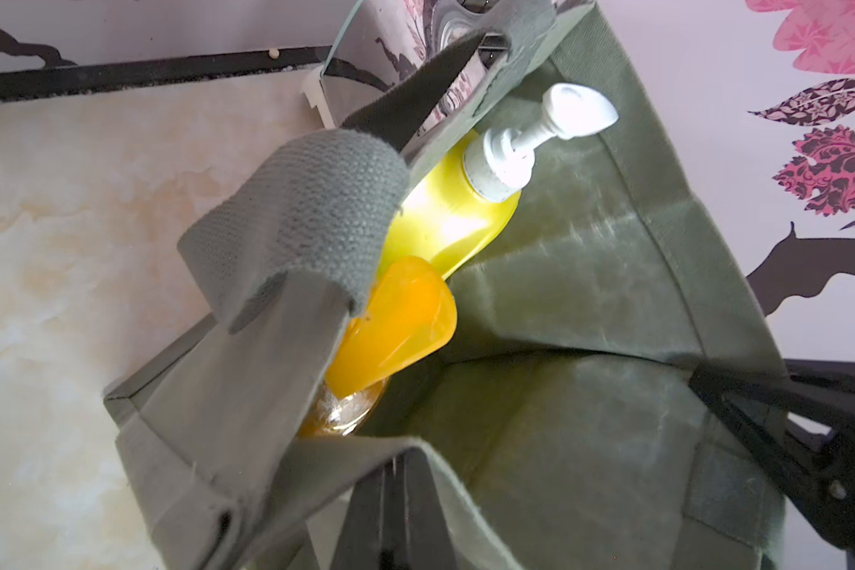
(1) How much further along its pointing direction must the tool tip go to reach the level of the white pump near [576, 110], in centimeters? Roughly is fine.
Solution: That'd be 13 centimeters.
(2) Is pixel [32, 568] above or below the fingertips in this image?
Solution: In the image, pixel [32, 568] is below the fingertips.
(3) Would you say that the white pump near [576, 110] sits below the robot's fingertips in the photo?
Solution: No.
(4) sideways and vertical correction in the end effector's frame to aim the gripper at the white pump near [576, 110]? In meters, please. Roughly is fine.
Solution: The alignment correction needed for the white pump near [576, 110] in the end effector's frame is 0.08 meters right and 0.05 meters up.
